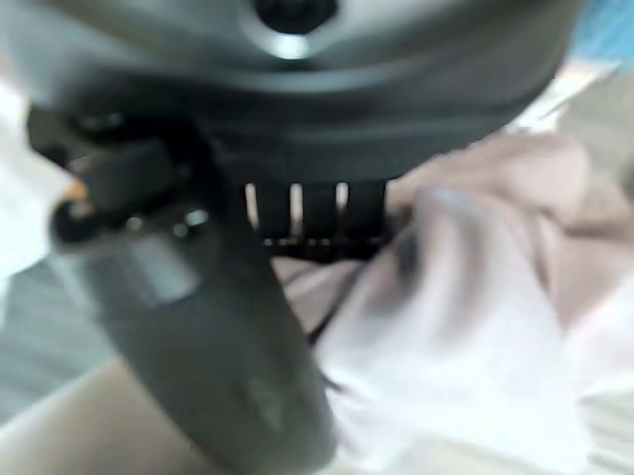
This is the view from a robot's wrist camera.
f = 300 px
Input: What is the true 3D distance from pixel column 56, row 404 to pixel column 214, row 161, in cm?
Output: Approx. 8.5 cm
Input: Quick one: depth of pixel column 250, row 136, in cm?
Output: Approx. 6.2 cm
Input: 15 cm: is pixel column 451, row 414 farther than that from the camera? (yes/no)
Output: No
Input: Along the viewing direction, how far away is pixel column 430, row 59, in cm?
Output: Approx. 4.7 cm
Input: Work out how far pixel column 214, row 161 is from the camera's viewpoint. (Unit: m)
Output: Approx. 0.062 m
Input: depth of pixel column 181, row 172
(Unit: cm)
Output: Approx. 5.6 cm
